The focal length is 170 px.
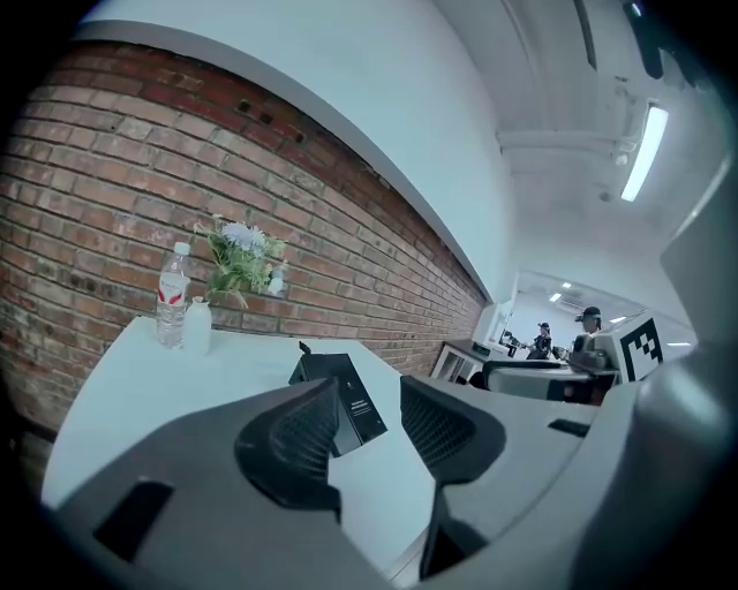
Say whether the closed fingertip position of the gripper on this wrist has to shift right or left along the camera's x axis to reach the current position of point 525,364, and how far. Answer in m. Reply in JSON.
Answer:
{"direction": "right", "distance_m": 0.145}

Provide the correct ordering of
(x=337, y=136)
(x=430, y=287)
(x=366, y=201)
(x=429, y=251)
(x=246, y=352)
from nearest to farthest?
1. (x=246, y=352)
2. (x=337, y=136)
3. (x=366, y=201)
4. (x=429, y=251)
5. (x=430, y=287)

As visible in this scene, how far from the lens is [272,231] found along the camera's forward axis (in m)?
0.458

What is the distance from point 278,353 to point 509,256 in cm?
329.8

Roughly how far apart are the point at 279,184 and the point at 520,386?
0.647m

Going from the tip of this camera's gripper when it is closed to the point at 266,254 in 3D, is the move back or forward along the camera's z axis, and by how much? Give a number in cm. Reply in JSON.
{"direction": "forward", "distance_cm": 20.9}

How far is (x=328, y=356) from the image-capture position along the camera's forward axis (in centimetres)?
35.4

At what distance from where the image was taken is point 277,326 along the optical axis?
21.36 inches

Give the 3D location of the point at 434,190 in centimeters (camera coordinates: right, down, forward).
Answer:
(27.7, -45.0, 67.2)

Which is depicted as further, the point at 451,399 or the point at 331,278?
the point at 331,278

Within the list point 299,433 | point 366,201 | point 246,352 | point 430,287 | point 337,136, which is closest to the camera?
point 299,433

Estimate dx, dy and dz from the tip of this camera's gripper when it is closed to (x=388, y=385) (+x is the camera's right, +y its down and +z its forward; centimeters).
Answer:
(4.8, 23.8, 40.6)

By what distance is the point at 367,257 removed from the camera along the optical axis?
28.29 inches

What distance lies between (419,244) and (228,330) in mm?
936

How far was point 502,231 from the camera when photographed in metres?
1.712

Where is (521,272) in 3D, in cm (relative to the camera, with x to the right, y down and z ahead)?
(251.9, -35.4, 236.7)

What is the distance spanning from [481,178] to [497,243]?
0.916 metres

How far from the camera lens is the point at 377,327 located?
2.906ft

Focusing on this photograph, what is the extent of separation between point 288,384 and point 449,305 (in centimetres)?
141.7

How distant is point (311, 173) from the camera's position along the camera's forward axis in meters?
0.476

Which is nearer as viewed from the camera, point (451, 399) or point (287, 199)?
point (451, 399)

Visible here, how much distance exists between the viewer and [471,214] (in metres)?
0.994

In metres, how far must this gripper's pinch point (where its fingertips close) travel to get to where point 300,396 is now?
0.055

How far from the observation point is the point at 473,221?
3.436 feet

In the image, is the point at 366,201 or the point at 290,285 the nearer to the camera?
the point at 290,285

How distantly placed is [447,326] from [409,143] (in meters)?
1.511

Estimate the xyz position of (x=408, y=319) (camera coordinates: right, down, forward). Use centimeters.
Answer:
(23.9, 16.3, 106.6)
